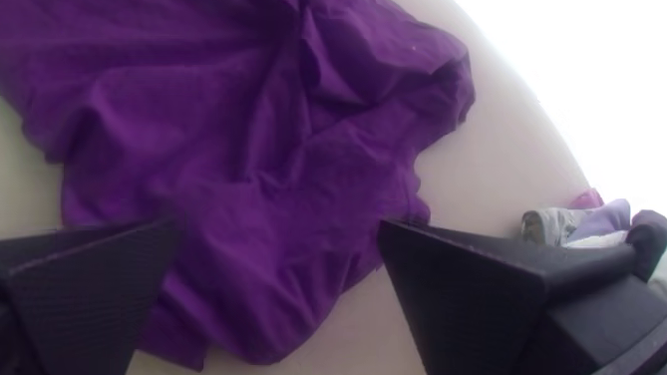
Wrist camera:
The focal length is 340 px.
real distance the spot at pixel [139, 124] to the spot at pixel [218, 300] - 4.3 inches
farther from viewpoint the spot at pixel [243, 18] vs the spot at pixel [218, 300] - the spot at pixel [243, 18]
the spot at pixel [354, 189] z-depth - 7.6 inches
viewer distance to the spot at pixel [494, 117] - 13.5 inches
